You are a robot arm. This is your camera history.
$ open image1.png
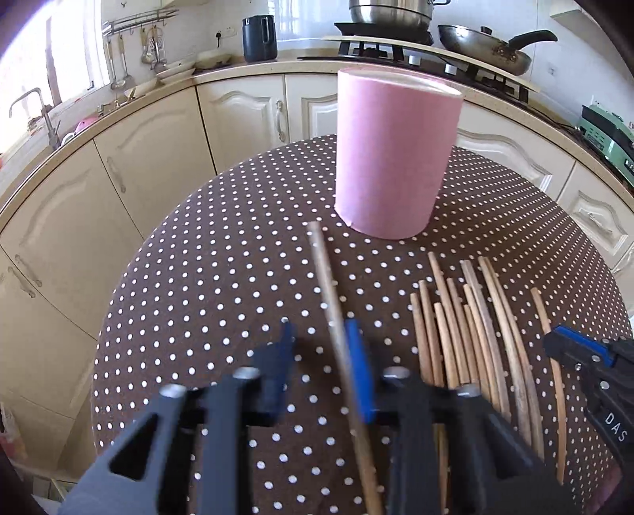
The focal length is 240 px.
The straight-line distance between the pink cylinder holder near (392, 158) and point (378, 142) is 0.5 inches.
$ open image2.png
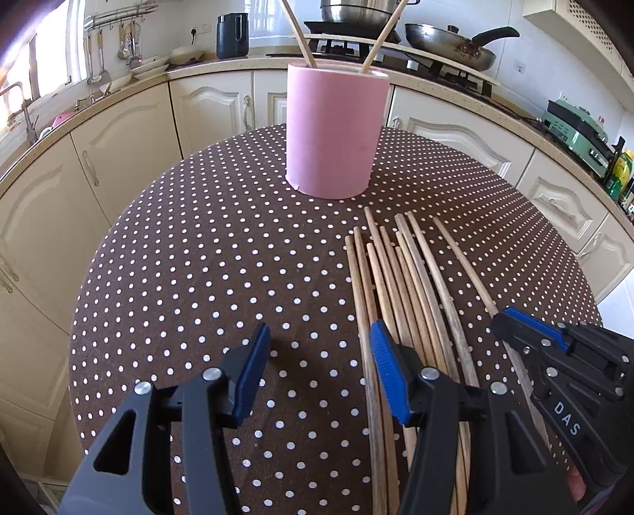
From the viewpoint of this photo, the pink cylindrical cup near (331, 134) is 6.4 inches away.
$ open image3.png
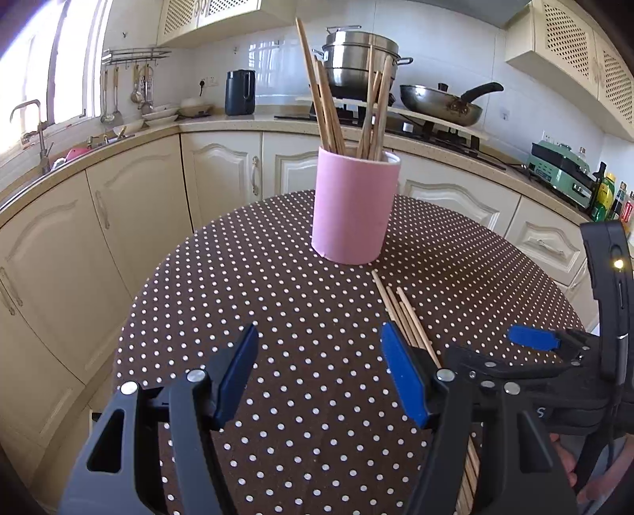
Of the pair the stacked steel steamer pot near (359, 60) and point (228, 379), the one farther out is the stacked steel steamer pot near (359, 60).
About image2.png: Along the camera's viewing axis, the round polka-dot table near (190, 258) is 6.2 inches out.
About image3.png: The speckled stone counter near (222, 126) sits 27.6 inches from the camera.
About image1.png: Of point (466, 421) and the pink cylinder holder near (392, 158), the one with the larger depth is the pink cylinder holder near (392, 158).
